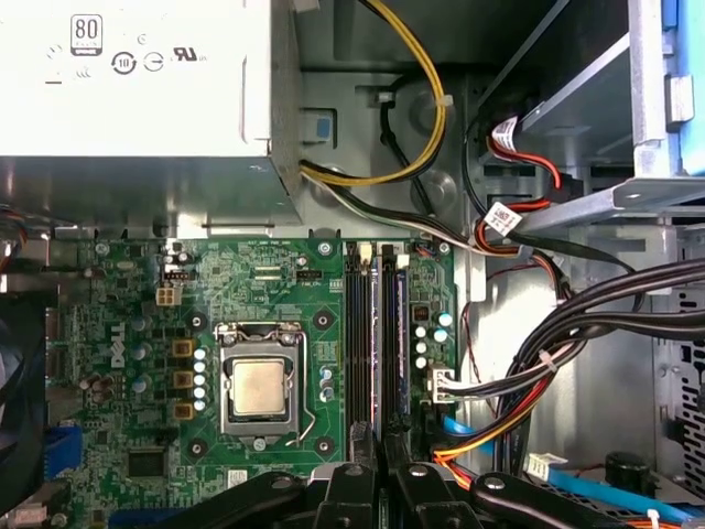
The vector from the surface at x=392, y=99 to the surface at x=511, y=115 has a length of 9 cm.
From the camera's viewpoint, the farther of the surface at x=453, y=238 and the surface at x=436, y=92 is the surface at x=453, y=238.
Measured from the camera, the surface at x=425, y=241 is 27 cm away.
